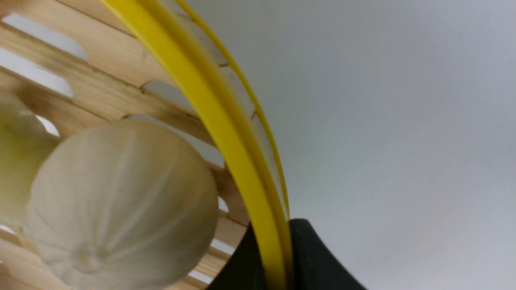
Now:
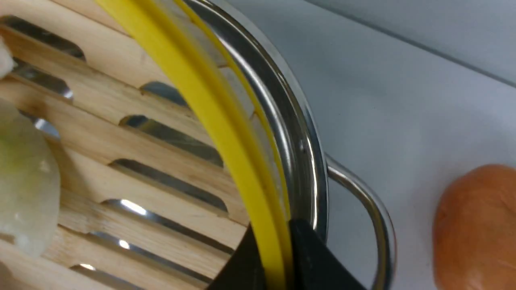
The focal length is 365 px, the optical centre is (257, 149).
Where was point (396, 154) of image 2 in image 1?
out of view
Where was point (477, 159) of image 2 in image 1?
out of view
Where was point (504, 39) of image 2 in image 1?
out of view
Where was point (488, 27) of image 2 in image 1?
out of view
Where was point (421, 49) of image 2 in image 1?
out of view
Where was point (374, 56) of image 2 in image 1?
out of view
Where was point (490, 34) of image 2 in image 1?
out of view
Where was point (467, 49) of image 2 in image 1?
out of view
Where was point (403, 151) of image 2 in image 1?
out of view
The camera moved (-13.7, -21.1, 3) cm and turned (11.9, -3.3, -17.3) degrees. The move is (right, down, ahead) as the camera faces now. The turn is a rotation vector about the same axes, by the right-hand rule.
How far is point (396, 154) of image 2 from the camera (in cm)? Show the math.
Match in image 1: out of view, so can't triangulate
Depth ~ 27.3 cm
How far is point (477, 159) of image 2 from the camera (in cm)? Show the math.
Match in image 1: out of view, so can't triangulate
Depth ~ 27.1 cm
